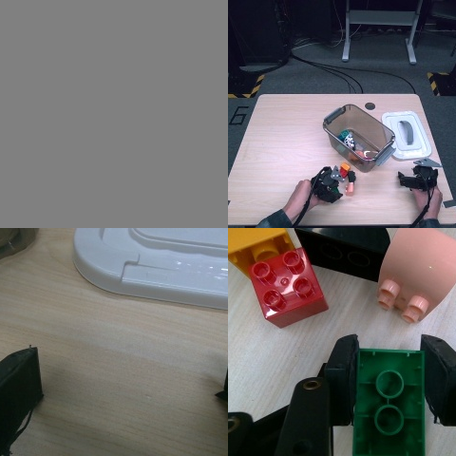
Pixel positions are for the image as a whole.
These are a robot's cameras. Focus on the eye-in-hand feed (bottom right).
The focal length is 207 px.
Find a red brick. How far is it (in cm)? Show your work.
Position in the image: (288, 287)
Opposite edges: (275, 257), (298, 319)
Apparent size = sqrt((298 - 275)**2 + (319 - 257)**2) = 66 px
True size ~ 3.4 cm
Depth = focal length * true size / apparent size = 207 * 3.4 / 66 = 10.7 cm
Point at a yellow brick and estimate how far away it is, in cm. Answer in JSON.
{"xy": [248, 244], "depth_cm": 9.8}
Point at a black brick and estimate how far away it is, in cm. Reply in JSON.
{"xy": [346, 250], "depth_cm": 10.7}
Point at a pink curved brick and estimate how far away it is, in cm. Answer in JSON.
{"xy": [421, 270], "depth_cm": 8.7}
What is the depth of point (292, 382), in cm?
11.8
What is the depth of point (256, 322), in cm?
12.3
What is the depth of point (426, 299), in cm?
9.8
